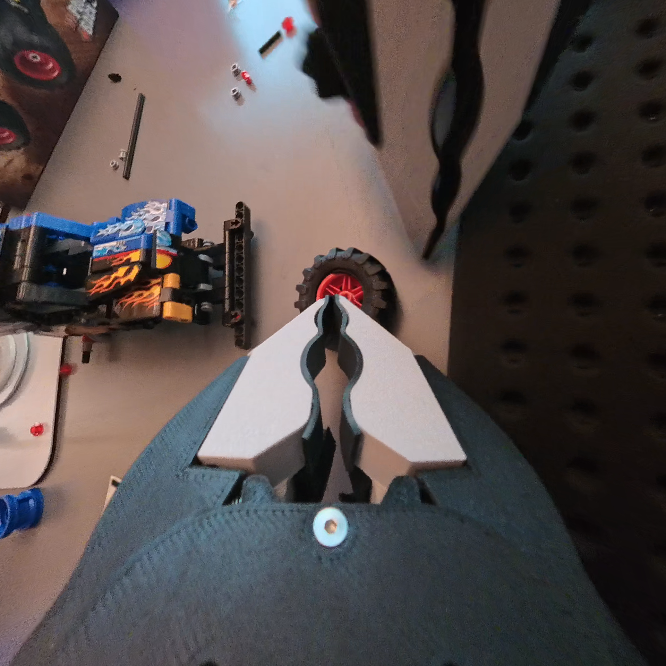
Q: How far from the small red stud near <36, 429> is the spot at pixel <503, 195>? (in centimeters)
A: 37.4
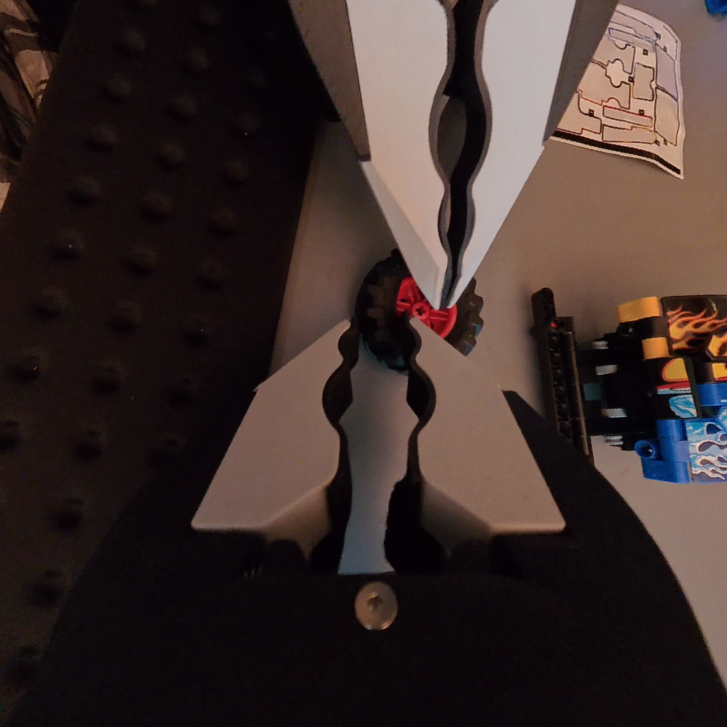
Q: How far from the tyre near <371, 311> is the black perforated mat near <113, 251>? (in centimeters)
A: 9.6
